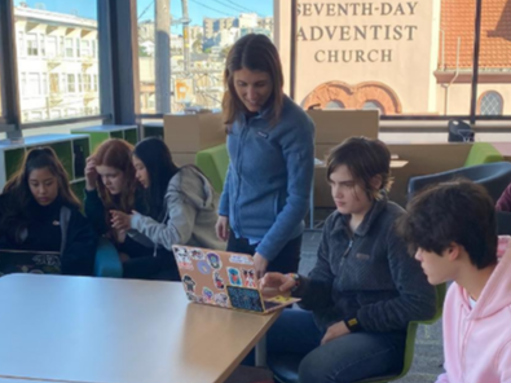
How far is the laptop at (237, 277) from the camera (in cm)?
158.6
